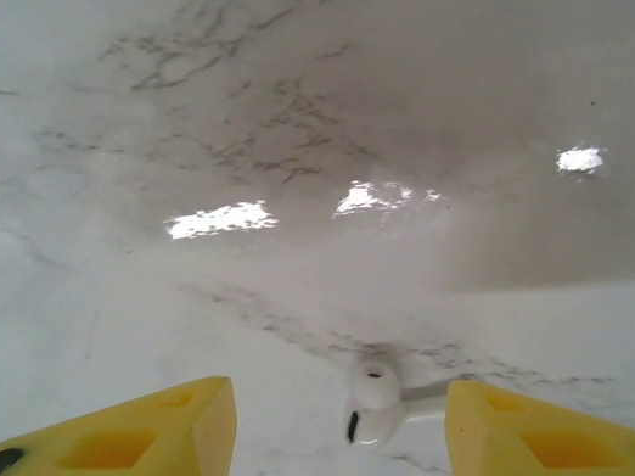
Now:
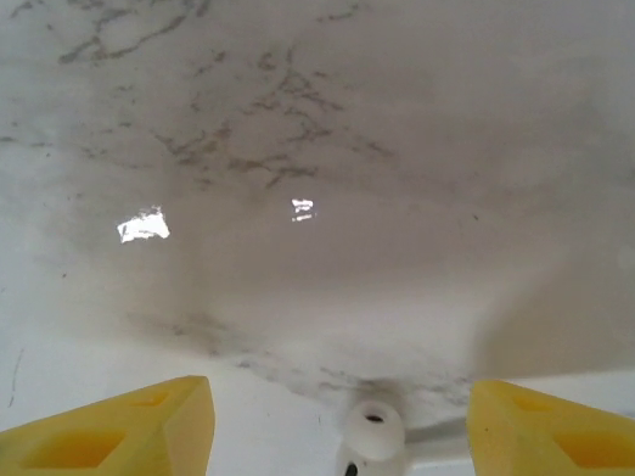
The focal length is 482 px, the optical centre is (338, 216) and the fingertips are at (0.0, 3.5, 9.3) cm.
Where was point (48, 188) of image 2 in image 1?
[120, 183]
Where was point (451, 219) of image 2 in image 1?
[428, 209]
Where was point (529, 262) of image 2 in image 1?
[495, 243]
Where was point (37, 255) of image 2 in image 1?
[111, 235]
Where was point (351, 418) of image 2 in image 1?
[356, 375]
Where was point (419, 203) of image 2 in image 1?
[401, 196]
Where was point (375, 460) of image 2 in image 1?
[374, 409]
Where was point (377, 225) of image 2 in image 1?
[370, 213]
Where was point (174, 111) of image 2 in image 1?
[213, 125]
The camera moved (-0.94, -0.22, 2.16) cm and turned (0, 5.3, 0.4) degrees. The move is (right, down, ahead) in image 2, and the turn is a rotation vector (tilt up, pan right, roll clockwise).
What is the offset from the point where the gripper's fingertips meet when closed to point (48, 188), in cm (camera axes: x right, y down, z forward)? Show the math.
Match in image 1: (120, 183)
Lens distortion: small
Corrected for the turn = (120, 183) rotated by (0, -5.3, -0.4) degrees = (64, 183)
Parallax in x = 64 − 48 = 16 px
Pixels from centre = 64 − 338 = -274 px
Depth = (focal length × move right − pixels from centre × move ahead) / parallax = (482 × (-0.94) − (-274) × 2.16) / 16 = (-453.08 − (-591.84)) / 16 = 138.76 / 16 = 8.7 cm
Right of the camera = (x − centre x) × depth / focal length = (48 − 338) × 8.7 / 482 = -5.2 cm
Down from the camera = (y − centre y) × depth / focal length = (188 − 216) × 8.7 / 482 = -0.5 cm
From the fingertips = (right, down, depth) − fingertips = (-5.2, -0.5, 8.7) − (0.0, 3.5, 9.3) = (-5.2, -4.0, -0.6) cm
Between the fingers? no
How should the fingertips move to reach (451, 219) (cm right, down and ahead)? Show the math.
Match in image 1: (428, 209)
Lens distortion: small
Corrected for the turn = (428, 209) rotated by (0, -5.3, -0.4) degrees = (382, 209)
Parallax in x = 382 − 451 = -69 px
Pixels from centre = 382 − 338 = 44 px
Depth = (focal length × move right − pixels from centre × move ahead) / parallax = (482 × (-0.94) − 44 × 2.16) / (-69) = (-453.08 − 95.04) / (-69) = -548.12 / (-69) = 7.9 cm
Right of the camera = (x − centre x) × depth / focal length = (451 − 338) × 7.9 / 482 = 1.9 cm
Down from the camera = (y − centre y) × depth / focal length = (219 − 216) × 7.9 / 482 = 0.0 cm
From the fingertips = (right, down, depth) − fingertips = (1.9, 0.0, 7.9) − (0.0, 3.5, 9.3) = (1.9, -3.5, -1.4) cm
Between the fingers? no
